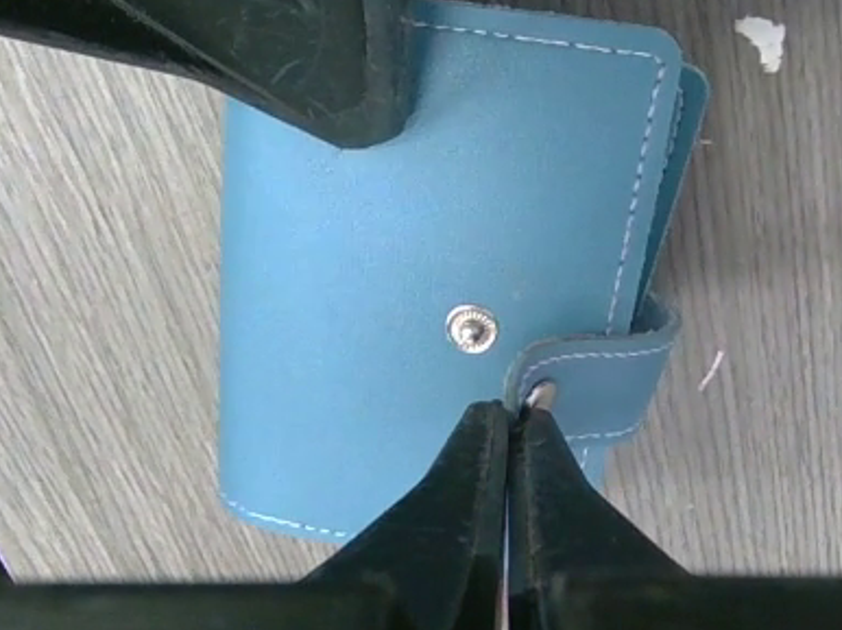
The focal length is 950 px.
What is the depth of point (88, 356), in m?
0.198
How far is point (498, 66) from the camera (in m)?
0.137
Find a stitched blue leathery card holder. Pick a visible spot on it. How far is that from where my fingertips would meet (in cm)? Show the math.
Where the fingertips would meet: at (503, 425), depth ≈ 14.9 cm
Stitched blue leathery card holder: at (441, 253), depth ≈ 15.0 cm
Ahead = object depth - fingertip depth = 15.0 - 14.9 = 0.1 cm
Right of the fingertips ≈ -1.0 cm
Down from the fingertips ≈ -2.7 cm
Distance = √(ahead² + right² + down²) = √(0.1² + (-1.0)² + (-2.7)²) = 2.9 cm
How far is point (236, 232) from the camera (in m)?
0.156
